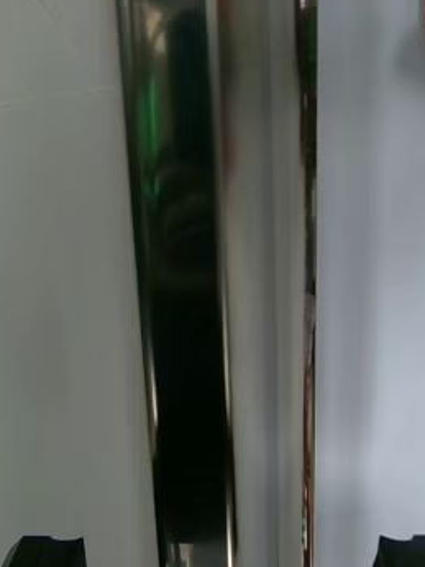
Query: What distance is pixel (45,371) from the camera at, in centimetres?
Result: Its depth is about 12.6 cm.
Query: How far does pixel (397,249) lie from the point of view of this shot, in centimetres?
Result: 10.7 cm, roughly.
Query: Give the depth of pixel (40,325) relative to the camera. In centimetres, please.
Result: About 12.3 cm from the camera.
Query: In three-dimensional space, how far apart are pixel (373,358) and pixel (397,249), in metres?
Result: That's roughly 0.020 m.
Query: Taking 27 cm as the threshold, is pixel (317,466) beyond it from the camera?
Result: no
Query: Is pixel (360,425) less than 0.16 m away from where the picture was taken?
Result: yes
